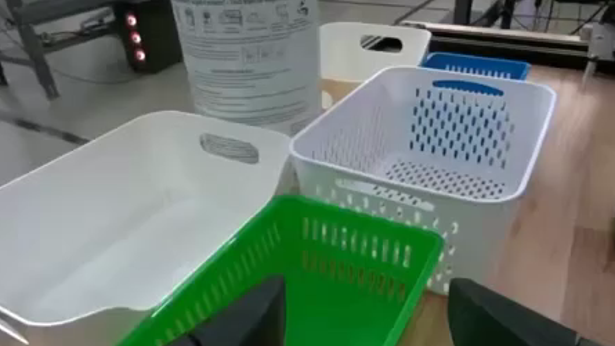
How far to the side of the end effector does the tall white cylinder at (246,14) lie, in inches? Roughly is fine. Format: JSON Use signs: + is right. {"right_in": -3}
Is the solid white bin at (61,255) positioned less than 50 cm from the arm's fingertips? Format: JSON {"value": true}
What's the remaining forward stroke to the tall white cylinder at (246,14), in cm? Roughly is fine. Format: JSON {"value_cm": 23}
